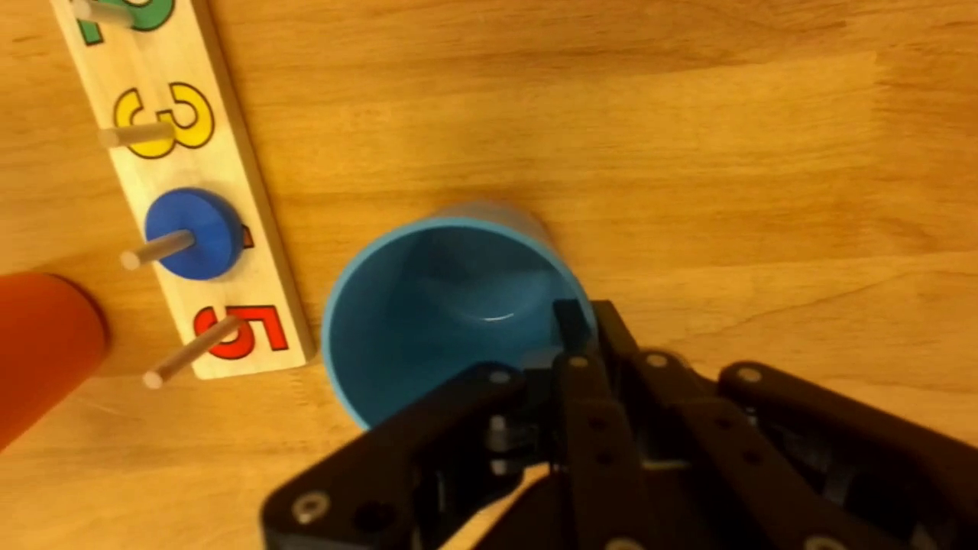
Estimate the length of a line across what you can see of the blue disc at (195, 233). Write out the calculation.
Real size ≈ 3.8 cm
Edges: (170, 190), (221, 275)
Size in pixels = √((221 - 170)² + (275 - 190)²) = 99 px
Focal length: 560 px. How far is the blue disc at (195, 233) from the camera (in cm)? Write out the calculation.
Depth = focal length · real size / size in pixels = 560 · 3.8 / 99 = 21.5 cm
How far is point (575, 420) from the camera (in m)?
0.098
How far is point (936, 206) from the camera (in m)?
0.207
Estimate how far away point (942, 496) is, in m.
0.089
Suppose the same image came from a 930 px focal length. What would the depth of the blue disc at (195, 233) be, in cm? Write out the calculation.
Depth = focal length · real size / size in pixels = 930 · 3.8 / 99 = 35.7 cm
